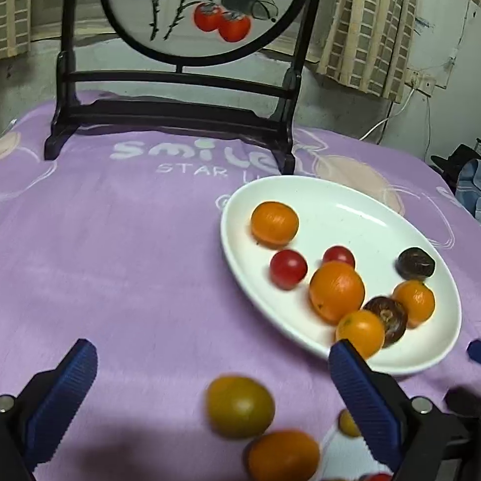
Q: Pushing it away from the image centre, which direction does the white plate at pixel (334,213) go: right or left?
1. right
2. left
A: 1. right
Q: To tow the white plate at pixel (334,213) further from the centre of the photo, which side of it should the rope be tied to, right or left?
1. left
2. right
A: 2. right
